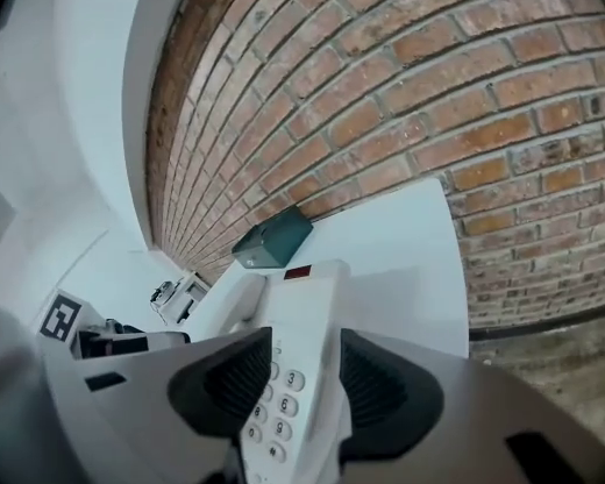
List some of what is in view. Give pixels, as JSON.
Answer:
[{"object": "telephone", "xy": [298, 342]}]

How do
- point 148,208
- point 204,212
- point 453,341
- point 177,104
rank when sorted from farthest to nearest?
point 148,208
point 204,212
point 177,104
point 453,341

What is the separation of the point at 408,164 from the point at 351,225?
0.16 metres

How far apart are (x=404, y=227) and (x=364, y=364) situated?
0.23 metres

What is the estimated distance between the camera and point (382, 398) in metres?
0.06

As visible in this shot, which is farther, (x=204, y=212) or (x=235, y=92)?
(x=204, y=212)

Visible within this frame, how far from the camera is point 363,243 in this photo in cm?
29.4

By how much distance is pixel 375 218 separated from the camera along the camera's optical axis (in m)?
0.32

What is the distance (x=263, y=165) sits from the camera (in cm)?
44.4

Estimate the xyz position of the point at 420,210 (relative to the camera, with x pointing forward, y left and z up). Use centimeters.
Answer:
(25.2, -19.1, 5.2)

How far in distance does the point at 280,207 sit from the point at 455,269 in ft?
1.49

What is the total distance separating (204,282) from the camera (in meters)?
1.94

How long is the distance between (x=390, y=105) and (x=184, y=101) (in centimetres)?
56.5

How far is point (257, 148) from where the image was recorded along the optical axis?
41.3cm

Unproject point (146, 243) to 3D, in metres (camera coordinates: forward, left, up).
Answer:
(1.841, 2.027, -0.019)

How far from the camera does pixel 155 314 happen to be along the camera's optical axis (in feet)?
7.06

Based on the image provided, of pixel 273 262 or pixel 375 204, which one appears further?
pixel 273 262

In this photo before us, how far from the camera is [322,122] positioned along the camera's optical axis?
30.7 cm
